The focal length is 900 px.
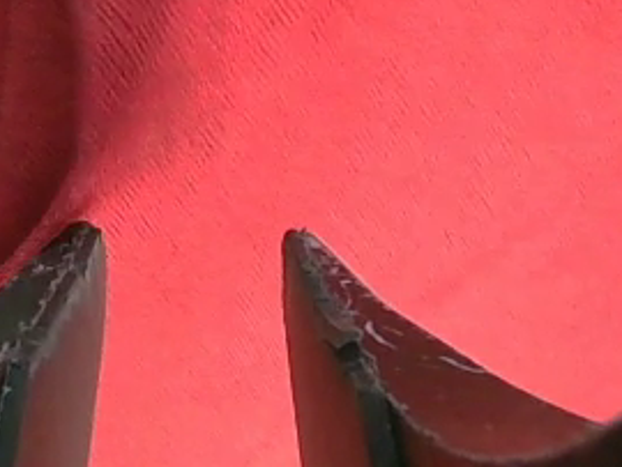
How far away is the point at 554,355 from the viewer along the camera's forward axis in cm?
25.4

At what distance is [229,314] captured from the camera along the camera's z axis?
188 millimetres

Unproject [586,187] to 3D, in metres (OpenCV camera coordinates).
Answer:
(0.063, -0.011, 0.217)

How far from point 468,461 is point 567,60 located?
0.501ft

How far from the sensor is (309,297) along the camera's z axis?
0.12 m

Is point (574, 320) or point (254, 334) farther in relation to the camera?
point (574, 320)

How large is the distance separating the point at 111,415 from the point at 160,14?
9.3 centimetres

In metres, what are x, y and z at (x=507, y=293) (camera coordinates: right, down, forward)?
(0.047, 0.014, 0.229)

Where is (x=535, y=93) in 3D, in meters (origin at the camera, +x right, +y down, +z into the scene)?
(0.046, -0.029, 0.190)

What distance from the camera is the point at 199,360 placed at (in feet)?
0.63

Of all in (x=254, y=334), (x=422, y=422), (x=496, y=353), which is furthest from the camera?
(x=496, y=353)

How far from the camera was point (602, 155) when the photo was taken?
21.2 cm

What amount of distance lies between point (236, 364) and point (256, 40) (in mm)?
80

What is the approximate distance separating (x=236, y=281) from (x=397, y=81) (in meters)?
0.05

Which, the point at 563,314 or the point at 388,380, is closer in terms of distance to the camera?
the point at 388,380

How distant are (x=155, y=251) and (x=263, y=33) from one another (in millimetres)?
48

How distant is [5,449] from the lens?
0.08m

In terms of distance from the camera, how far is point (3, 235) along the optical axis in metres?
0.15

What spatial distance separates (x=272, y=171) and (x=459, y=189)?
0.155 ft

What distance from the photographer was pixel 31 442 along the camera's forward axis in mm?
87

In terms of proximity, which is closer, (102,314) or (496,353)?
(102,314)

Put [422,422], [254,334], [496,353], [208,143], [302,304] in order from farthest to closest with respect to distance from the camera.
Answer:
[496,353] > [254,334] > [208,143] > [302,304] > [422,422]

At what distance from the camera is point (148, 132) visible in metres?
0.15
